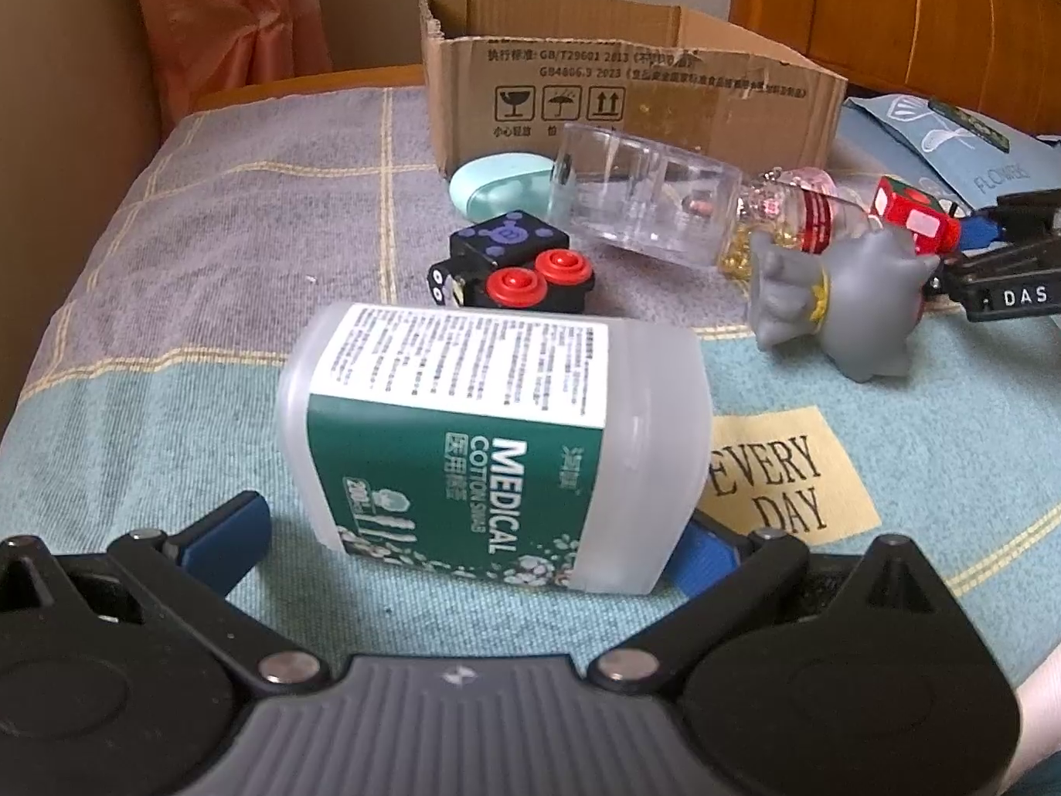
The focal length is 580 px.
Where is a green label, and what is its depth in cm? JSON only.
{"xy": [471, 496], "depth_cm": 10.8}
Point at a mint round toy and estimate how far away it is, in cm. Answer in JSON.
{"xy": [493, 185], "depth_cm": 25.2}
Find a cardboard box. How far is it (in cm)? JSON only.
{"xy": [514, 67], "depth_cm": 25.3}
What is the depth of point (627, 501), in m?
0.102
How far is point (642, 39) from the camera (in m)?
0.463
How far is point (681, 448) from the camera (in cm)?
9.7
